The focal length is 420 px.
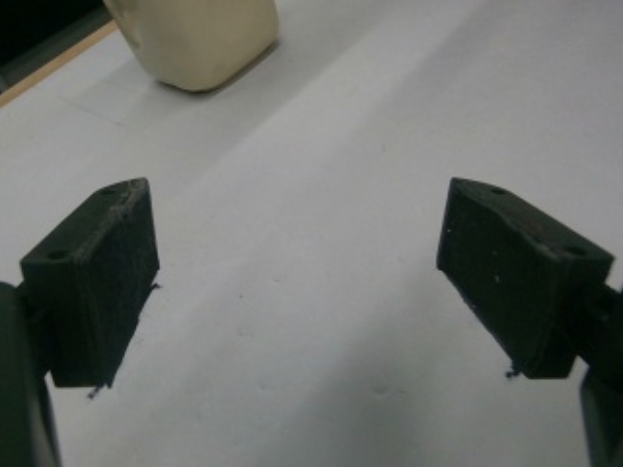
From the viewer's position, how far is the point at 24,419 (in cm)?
4.8

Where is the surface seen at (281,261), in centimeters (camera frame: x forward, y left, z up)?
(16.6, 1.2, -1.1)

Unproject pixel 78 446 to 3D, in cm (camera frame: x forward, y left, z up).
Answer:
(13.5, 7.8, -7.2)

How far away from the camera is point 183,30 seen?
8.93 inches

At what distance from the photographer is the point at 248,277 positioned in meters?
0.17

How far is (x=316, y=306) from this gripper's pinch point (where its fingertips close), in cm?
5.3

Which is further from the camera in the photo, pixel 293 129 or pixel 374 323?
pixel 293 129

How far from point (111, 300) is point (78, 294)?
0.01 metres

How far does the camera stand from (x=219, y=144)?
0.23 metres

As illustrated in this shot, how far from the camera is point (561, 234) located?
0.08m

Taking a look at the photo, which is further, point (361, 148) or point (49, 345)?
point (361, 148)

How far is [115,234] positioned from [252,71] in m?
0.21

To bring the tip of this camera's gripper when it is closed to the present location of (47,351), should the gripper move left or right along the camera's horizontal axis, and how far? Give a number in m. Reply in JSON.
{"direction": "left", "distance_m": 0.043}

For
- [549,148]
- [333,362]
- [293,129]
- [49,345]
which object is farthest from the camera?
[293,129]

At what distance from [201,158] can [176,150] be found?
2.1cm

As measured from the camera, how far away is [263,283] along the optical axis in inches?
6.37

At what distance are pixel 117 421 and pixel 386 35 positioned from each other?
0.800 ft

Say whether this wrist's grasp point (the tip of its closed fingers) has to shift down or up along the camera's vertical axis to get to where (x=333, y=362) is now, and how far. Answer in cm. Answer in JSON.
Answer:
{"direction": "down", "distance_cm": 4.6}

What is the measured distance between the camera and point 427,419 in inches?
4.72

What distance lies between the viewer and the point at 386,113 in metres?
0.21

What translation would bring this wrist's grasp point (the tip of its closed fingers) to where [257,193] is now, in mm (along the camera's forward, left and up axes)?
(87, 21, 14)

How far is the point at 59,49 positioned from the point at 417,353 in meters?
1.76

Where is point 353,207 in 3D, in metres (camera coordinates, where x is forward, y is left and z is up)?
(0.176, -0.017, 0.011)

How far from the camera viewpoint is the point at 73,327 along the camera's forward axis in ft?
0.24

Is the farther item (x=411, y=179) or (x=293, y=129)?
(x=293, y=129)

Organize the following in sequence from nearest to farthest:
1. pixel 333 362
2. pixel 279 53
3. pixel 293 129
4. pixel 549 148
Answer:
pixel 333 362, pixel 549 148, pixel 293 129, pixel 279 53

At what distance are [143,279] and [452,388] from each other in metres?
0.09
